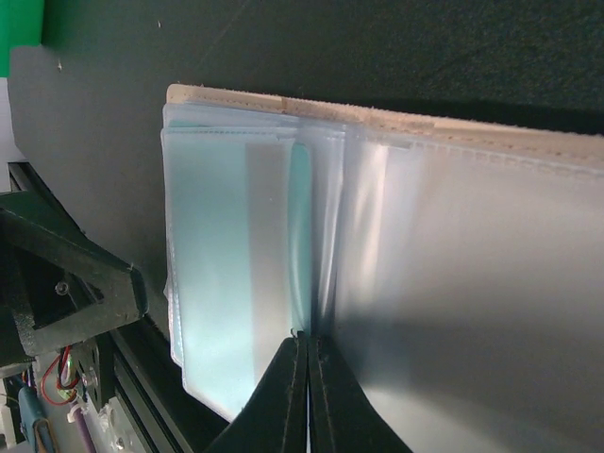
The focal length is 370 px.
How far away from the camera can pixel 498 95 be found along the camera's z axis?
60mm

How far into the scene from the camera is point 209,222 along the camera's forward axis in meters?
0.115

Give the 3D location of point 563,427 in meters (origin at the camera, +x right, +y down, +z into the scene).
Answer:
(0.045, 0.034, 0.062)

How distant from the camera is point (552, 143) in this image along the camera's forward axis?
5.5cm

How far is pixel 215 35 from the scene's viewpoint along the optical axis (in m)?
0.115

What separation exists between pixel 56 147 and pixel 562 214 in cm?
34.5

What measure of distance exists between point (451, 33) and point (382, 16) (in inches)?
0.62

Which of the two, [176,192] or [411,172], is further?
[176,192]

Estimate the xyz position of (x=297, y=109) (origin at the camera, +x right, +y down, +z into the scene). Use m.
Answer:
(0.000, -0.028, 0.089)

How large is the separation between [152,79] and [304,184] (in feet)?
0.336

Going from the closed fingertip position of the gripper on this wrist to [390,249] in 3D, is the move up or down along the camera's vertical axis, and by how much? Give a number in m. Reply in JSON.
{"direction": "up", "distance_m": 0.029}

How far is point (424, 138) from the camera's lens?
2.67 inches

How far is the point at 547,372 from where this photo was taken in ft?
0.202

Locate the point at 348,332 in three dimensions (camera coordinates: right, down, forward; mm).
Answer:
(12, 25, 90)

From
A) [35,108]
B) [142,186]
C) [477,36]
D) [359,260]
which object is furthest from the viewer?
[35,108]

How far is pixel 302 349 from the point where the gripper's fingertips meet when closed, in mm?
12

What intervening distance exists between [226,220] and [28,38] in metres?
0.262

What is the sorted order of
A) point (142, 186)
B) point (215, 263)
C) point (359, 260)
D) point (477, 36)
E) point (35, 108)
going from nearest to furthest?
point (477, 36)
point (359, 260)
point (215, 263)
point (142, 186)
point (35, 108)

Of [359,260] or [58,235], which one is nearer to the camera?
[359,260]

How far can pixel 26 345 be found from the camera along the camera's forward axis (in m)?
0.147

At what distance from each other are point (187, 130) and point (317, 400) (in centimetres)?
8.7

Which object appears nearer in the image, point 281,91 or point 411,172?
point 411,172

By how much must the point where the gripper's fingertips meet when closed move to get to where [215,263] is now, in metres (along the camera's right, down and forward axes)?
(-0.029, -0.022, 0.022)

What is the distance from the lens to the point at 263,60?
0.329 ft

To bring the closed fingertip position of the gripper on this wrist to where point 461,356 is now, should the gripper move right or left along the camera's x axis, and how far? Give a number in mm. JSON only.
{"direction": "right", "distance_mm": 29}

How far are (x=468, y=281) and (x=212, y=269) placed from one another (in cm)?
7.8

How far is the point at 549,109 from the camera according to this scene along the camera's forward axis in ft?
0.181
